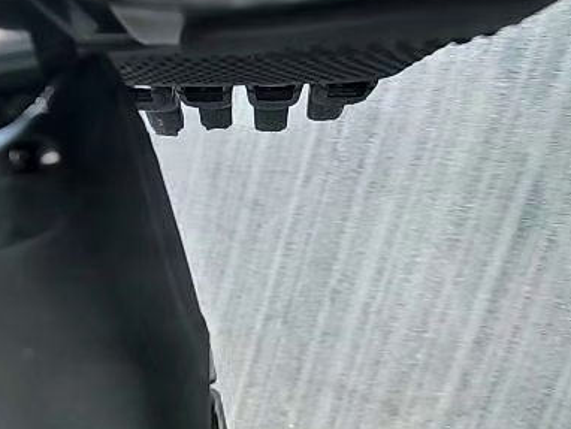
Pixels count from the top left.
### Camera-to-surface at [480, 189] range? Answer in centimetres. A rough figure will do.
About 65 cm.

### Can you tell how far the surface at [340, 218] is from the camera? Answer in centimetres. A rough figure will do.
About 76 cm.

### What's the straight distance from the surface at [320, 75] over to the surface at [570, 169]? Answer in centimetres. A rough figure will do.
About 61 cm.

### Depth estimate for the surface at [250, 238], please. Answer in centimetres. A rough figure will do.
About 85 cm.

### Q: distance between the surface at [480, 189] and the surface at [250, 238]? Answer in centimetres. A rough figure will do.
About 40 cm.

